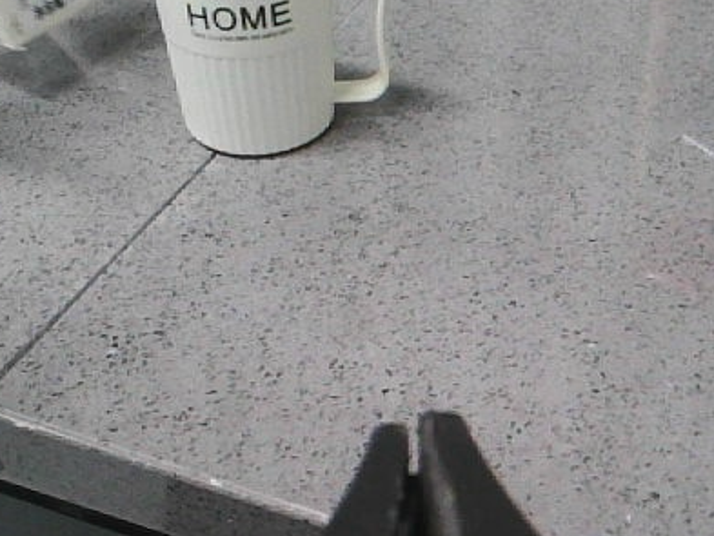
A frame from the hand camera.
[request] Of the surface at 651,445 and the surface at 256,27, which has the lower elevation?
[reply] The surface at 651,445.
